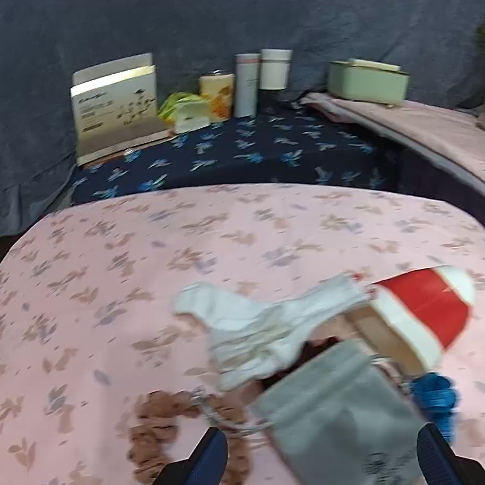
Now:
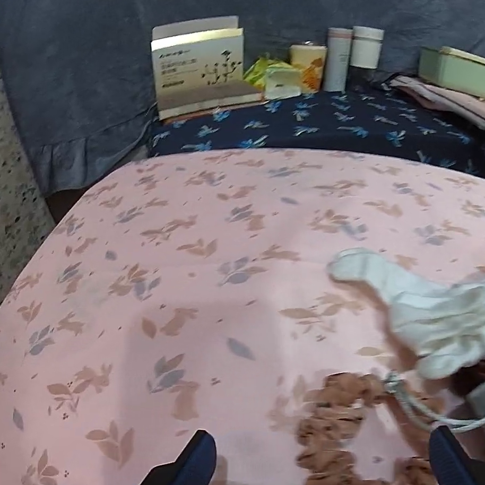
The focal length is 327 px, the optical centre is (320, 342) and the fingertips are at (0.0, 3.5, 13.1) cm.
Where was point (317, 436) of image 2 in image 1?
[138, 440]
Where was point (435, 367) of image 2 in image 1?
[225, 381]
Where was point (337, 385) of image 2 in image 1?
[150, 401]
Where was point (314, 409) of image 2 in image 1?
[139, 420]
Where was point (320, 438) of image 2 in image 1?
[140, 442]
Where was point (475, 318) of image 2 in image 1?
[267, 335]
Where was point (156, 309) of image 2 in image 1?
[52, 350]
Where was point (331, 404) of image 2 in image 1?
[148, 416]
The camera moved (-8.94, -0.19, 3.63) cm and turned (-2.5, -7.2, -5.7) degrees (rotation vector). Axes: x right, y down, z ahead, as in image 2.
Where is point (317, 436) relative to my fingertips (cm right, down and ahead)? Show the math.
In image 1: (138, 440)
Lens distortion: too large to triangulate
Depth ≈ 14.8 cm
Right of the camera = (x - centre x) * depth / focal length = (317 - 320) * 14.8 / 327 = -0.1 cm
Down from the camera = (y - centre y) * depth / focal length = (436 - 342) * 14.8 / 327 = 4.3 cm
From the fingertips = (right, down, depth) - fingertips = (-0.1, 4.3, 14.8) - (0.0, 3.5, 13.1) = (-0.1, 0.8, 1.7) cm
Is that point where the fingertips would close? maybe
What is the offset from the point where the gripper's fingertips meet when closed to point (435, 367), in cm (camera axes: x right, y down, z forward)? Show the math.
In image 1: (225, 381)
Lens distortion: small
Corrected for the turn = (225, 381) rotated by (2.5, 7.2, 5.7) degrees = (266, 358)
Shift in x = 266 - 435 = -169 px
Pixels from centre = 266 - 320 = -54 px
Depth = (focal length * move right - pixels from centre * move ahead) / shift = (327 * (-8.94) - (-54) * 3.63) / (-169) = (-2923.38 - (-196.02)) / (-169) = -2727.36 / (-169) = 16.1 cm
Right of the camera ≈ 5.9 cm
Down from the camera ≈ 1.3 cm
From the fingertips = (right, down, depth) - fingertips = (5.9, 1.3, 16.1) - (0.0, 3.5, 13.1) = (5.9, -2.2, 3.0) cm
Is that point where the fingertips would close? no
